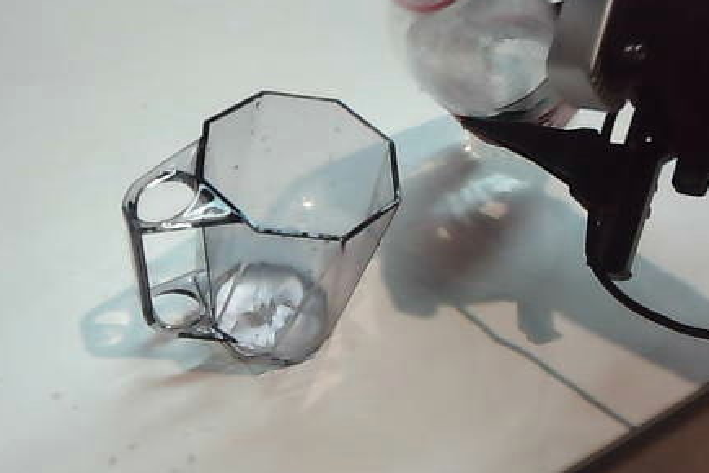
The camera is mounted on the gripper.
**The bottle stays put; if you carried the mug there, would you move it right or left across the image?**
right

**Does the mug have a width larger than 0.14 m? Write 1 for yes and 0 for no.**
0

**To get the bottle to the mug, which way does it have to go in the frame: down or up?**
down

